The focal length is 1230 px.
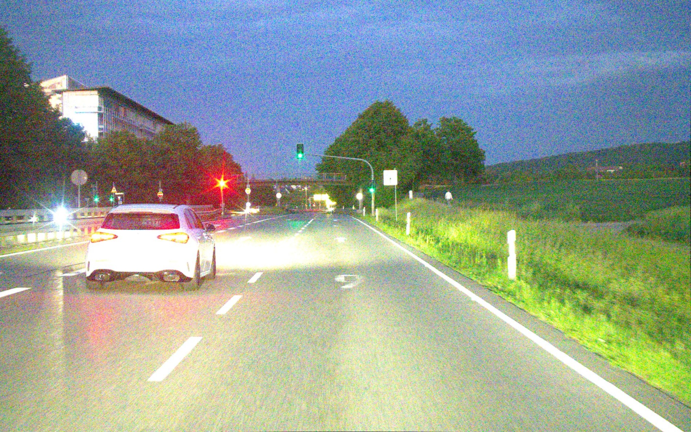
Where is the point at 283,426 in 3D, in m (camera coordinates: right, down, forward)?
(-0.41, 1.44, 8.32)

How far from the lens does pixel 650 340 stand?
12986 millimetres

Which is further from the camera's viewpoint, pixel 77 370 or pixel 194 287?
pixel 194 287

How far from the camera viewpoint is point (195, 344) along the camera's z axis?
12.9 metres

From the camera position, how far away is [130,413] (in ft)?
28.8

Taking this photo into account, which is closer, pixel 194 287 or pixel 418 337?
pixel 418 337

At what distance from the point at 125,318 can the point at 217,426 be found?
25.4 feet

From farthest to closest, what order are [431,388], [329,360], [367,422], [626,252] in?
1. [626,252]
2. [329,360]
3. [431,388]
4. [367,422]

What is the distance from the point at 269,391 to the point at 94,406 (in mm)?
1496

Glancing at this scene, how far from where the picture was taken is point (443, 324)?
49.3 feet

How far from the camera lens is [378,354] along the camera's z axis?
12.2 meters

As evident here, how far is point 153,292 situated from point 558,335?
310 inches

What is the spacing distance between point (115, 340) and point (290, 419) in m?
5.00

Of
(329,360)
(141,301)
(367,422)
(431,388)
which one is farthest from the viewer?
(141,301)

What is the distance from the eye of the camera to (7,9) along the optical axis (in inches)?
2900

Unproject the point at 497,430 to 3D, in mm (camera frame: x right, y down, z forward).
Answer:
(1020, 1440, 8170)

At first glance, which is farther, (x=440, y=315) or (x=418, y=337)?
(x=440, y=315)

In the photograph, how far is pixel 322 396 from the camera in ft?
31.7

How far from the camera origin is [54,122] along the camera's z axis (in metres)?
74.1

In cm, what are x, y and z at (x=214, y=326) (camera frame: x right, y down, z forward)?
(-156, 138, 1494)

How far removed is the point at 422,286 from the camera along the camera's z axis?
70.9ft

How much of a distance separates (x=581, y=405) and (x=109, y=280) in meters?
10.7

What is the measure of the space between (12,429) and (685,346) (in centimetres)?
781
